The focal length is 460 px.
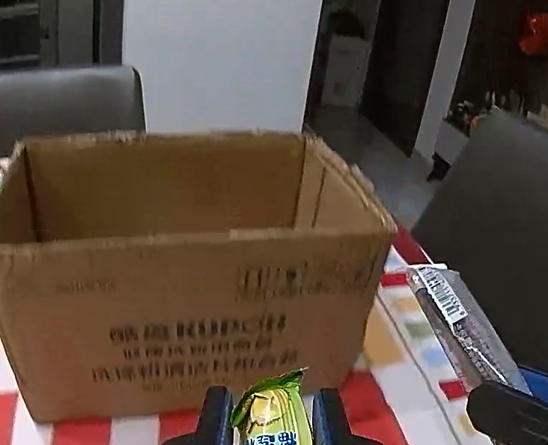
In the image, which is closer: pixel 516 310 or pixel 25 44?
pixel 516 310

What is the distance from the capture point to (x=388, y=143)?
3.077 m

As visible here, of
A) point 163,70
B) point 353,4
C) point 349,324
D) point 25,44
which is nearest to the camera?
point 349,324

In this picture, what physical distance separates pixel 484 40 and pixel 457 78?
0.281 m

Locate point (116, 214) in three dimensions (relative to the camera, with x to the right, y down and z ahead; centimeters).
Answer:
(-12.5, -0.8, 35.3)

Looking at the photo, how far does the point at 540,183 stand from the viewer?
26.96 inches

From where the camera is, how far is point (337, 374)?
313 millimetres

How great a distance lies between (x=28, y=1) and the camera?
9.040 ft

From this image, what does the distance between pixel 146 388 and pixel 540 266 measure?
657 millimetres

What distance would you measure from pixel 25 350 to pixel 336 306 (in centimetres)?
18.5

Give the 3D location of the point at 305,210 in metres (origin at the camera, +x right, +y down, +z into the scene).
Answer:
(0.026, -0.010, 0.380)

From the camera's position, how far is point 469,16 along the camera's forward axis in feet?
7.181

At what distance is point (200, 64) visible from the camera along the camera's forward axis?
134.3 cm

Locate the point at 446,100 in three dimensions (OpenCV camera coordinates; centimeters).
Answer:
(99.1, -73.3, 248.5)

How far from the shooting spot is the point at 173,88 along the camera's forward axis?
1.365 meters

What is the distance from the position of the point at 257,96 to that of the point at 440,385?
1239 mm

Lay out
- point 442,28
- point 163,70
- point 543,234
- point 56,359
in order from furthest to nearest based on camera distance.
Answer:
point 442,28
point 163,70
point 543,234
point 56,359

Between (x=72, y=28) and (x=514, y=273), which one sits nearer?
(x=514, y=273)

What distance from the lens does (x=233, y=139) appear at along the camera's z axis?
0.350 meters

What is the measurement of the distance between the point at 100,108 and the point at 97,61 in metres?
0.660

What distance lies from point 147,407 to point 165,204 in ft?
0.521

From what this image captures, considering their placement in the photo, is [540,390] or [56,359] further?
[56,359]

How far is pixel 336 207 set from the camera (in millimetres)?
332
